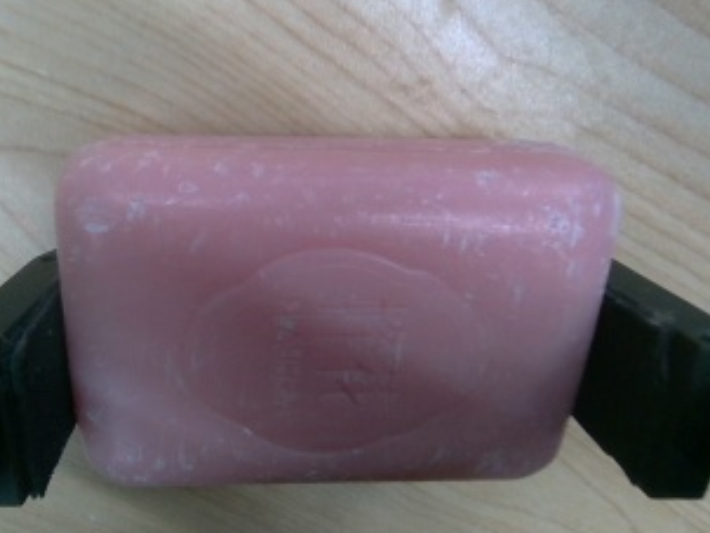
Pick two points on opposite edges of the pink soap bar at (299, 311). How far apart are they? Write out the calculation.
Real size ≈ 7.2 cm
Endpoints: (67, 311), (595, 311)
Size in the image = 595 − 67 = 528 px
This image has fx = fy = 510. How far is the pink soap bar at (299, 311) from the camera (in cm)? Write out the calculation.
Depth = focal length × real size ÷ size in the image = 510 × 7.2 ÷ 528 = 7.0 cm
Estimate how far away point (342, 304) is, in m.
0.07
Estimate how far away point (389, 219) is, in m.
0.06
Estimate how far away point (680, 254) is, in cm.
10.0
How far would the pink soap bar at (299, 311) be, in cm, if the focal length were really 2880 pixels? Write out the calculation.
Depth = focal length × real size ÷ size in the image = 2880 × 7.2 ÷ 528 = 39.3 cm
